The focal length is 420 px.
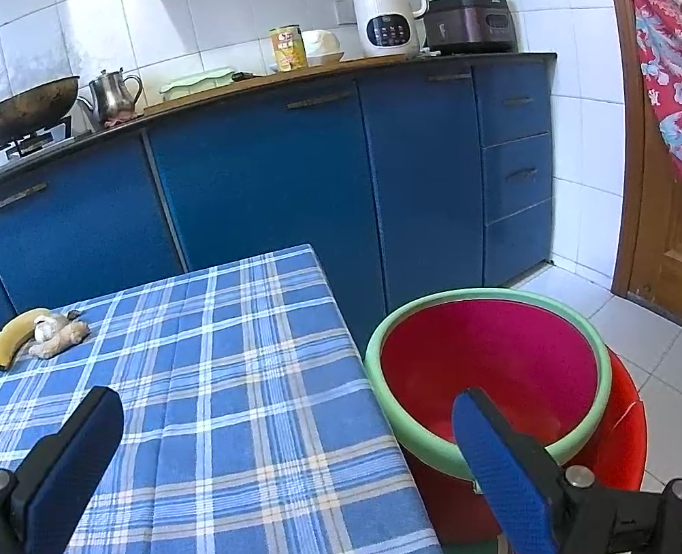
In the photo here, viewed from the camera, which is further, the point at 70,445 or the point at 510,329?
the point at 510,329

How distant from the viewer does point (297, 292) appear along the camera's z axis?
1.665ft

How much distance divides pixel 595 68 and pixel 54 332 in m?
1.495

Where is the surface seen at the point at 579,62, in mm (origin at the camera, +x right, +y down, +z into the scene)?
(782, -666, 1047)

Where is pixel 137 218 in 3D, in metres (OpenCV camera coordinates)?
(-0.389, -0.113, 0.732)

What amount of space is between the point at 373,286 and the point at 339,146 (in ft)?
1.226

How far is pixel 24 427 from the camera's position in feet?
1.080

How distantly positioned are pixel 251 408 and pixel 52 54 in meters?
1.202

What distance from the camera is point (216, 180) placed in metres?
0.785

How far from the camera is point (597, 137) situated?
3.662ft

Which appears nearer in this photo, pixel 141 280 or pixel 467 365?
pixel 467 365

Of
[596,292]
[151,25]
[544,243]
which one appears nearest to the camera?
[151,25]

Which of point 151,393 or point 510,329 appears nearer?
point 151,393

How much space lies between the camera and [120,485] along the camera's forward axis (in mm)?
269

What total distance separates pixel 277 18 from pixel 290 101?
622 mm

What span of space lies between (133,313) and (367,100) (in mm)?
673

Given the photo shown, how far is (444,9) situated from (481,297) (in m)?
1.135

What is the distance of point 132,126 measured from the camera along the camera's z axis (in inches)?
26.18

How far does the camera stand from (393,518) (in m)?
0.233

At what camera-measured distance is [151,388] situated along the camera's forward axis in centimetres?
37.7

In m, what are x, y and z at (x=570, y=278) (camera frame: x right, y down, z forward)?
(0.851, 0.008, 1.382)

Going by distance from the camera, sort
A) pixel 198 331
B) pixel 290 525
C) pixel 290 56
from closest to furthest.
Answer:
pixel 290 525 < pixel 198 331 < pixel 290 56

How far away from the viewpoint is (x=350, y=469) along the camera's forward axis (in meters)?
0.273
